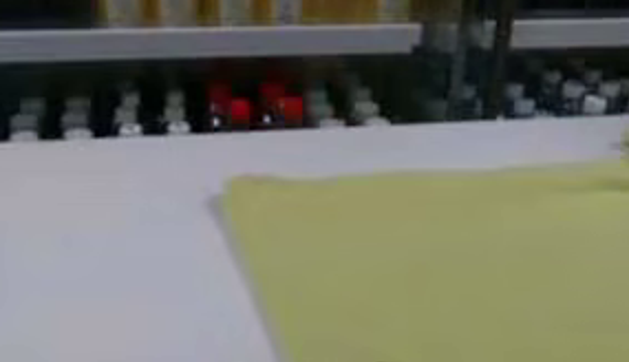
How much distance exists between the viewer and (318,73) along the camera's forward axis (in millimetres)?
1223

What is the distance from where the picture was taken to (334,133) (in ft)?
1.591

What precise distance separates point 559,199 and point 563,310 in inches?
4.04

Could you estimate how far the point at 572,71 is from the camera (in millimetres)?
1288

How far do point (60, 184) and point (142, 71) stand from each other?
781 millimetres

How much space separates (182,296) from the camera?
321 millimetres

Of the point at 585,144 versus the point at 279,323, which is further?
the point at 585,144

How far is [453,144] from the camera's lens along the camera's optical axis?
48.2 cm

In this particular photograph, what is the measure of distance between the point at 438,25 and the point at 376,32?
81mm

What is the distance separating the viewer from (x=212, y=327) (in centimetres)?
30.3

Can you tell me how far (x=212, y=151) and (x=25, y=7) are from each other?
58.0 cm

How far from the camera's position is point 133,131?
0.998m

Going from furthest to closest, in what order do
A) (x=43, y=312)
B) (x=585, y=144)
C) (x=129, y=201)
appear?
(x=585, y=144)
(x=129, y=201)
(x=43, y=312)

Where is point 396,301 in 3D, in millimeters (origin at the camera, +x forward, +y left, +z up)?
(325, -36, -54)

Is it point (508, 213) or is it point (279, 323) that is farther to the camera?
point (508, 213)

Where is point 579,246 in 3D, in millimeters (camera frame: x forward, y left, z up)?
(376, -134, -33)

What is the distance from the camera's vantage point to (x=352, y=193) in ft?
1.337

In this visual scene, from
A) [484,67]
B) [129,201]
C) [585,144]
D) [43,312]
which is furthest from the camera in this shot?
[484,67]

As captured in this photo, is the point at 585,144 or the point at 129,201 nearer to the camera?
the point at 129,201

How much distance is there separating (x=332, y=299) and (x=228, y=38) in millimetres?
672

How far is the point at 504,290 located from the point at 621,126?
23.9 cm

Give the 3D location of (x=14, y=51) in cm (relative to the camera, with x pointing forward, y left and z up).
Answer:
(88.3, 37.2, 15.9)

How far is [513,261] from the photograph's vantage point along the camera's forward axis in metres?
0.360
